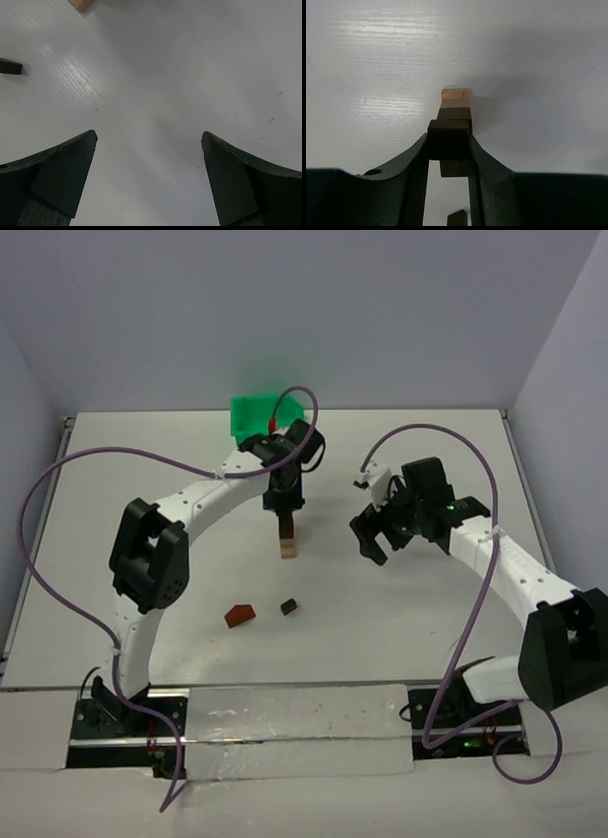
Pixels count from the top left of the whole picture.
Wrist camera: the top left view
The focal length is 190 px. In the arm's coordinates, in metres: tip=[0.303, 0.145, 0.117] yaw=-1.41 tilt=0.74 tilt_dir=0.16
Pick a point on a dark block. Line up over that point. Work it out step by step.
Dark block: pixel (10, 66)
Going straight down, the gripper lands at: (151, 115)
Gap right in the image ~ -0.174 m
Gap up in the image ~ 0.064 m
Image right, in the arm's axes = (cos(yaw), sin(yaw)) = (cos(-1.41), sin(-1.41)) = (0.160, -0.987)
Image up, in the arm's axes = (-sin(yaw), cos(yaw)) = (0.987, 0.160)
Move = gap right * image right + gap up * image up = -0.174 * (0.160, -0.987) + 0.064 * (0.987, 0.160) = (0.035, 0.182) m
New position = tip + move = (0.303, 0.145) + (0.035, 0.182) = (0.338, 0.327) m
Distance to move = sqrt(0.035**2 + 0.182**2) = 0.185 m
Lined up before moving (within 0.02 m)? 0.185 >= 0.02, so no
